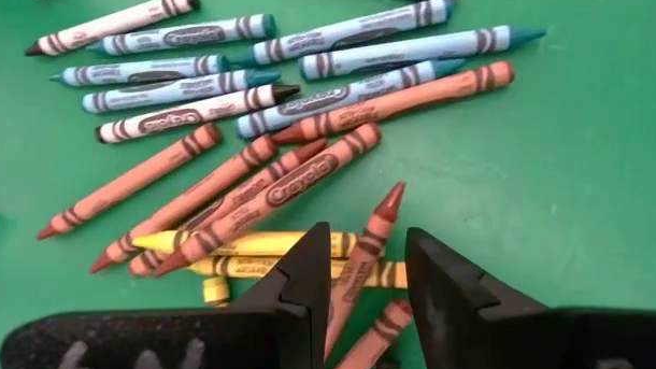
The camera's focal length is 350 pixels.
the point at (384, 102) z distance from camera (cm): 13
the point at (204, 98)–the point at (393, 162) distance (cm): 9
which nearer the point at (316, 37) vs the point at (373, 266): point at (373, 266)
